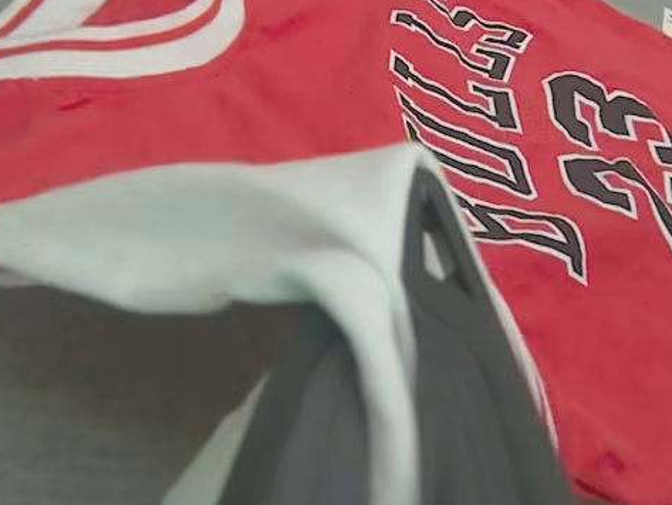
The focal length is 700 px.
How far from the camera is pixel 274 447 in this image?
0.065 meters

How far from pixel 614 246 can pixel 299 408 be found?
0.223m

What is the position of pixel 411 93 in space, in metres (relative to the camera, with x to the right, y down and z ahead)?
(0.029, -0.062, 0.262)

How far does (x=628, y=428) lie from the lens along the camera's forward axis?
0.219 m

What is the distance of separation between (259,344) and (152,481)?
0.130 ft

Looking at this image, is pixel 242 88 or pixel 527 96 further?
pixel 527 96

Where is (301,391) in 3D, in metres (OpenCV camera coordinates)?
(-0.003, 0.013, 0.069)

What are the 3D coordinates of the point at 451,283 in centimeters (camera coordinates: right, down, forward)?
(1.4, 0.4, 8.3)

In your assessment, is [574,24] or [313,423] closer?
[313,423]

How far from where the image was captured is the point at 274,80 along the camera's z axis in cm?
23.8

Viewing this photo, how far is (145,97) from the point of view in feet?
0.694

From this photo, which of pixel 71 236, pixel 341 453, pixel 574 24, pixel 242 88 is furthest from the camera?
pixel 574 24

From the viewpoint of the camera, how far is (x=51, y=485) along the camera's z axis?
0.157m

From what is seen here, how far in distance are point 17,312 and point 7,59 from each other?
0.253ft

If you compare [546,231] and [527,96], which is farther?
[527,96]

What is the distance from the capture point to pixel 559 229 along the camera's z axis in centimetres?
25.2

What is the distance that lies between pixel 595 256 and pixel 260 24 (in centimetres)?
15.1

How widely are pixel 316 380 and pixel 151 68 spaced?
0.174 meters

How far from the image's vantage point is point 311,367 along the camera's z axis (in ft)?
0.233

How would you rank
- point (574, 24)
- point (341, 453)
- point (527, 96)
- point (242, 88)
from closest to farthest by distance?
point (341, 453) → point (242, 88) → point (527, 96) → point (574, 24)

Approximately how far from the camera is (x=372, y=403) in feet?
0.230

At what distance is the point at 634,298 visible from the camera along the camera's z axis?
0.828 feet
